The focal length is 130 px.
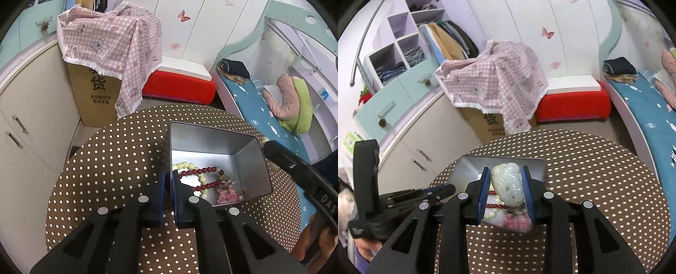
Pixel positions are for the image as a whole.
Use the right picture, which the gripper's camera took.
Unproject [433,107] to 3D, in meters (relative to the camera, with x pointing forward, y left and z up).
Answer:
(0.749, 0.467, 0.219)

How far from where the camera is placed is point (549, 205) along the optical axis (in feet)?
0.23

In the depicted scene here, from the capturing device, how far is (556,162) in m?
0.22

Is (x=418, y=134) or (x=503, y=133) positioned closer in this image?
(x=418, y=134)

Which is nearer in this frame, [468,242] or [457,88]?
[468,242]

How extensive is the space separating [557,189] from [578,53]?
1382 millimetres

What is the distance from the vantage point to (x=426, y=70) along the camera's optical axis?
0.74 metres

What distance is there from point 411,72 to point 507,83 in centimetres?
68.2

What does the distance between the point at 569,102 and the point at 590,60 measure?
0.57 m

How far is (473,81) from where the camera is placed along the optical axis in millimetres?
703

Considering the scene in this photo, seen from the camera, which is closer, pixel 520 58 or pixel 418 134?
pixel 418 134

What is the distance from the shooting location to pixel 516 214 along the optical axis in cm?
16.9

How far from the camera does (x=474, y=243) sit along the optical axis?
0.534 ft

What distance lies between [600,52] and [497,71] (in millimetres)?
1126

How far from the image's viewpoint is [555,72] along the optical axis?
118.6 cm

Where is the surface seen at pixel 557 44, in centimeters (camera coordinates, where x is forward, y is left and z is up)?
(94.8, -52.0, 94.9)

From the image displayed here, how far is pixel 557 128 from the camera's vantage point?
123.2cm
